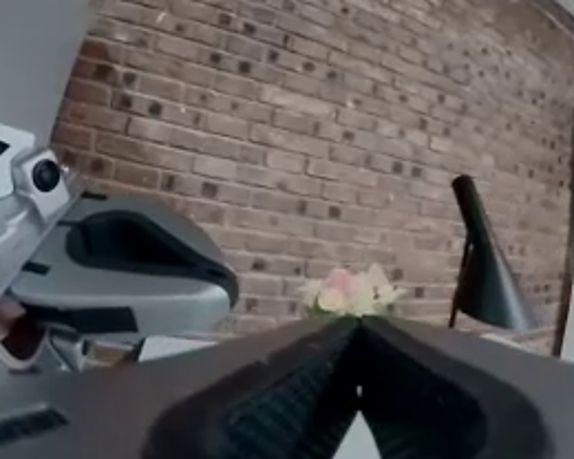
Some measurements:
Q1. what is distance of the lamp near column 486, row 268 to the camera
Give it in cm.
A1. 50 centimeters.

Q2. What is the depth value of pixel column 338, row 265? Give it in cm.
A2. 102 centimeters.

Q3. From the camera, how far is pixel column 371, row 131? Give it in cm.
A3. 99 centimeters.

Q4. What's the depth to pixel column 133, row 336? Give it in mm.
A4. 158 millimeters.

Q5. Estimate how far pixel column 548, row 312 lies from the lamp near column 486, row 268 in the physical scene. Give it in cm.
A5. 135 centimeters.

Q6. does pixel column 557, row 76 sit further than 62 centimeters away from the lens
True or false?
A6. True.

